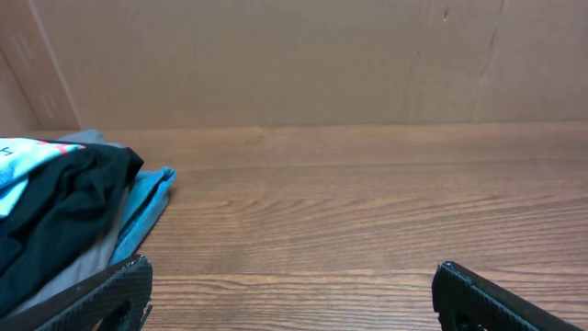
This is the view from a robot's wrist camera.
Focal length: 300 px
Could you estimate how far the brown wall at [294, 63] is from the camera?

22 inches

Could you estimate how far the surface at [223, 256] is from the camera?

13 inches

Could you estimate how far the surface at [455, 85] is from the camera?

23 inches

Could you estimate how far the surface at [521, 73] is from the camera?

23 inches

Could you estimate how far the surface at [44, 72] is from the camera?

22 inches

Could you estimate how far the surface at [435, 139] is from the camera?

22 inches

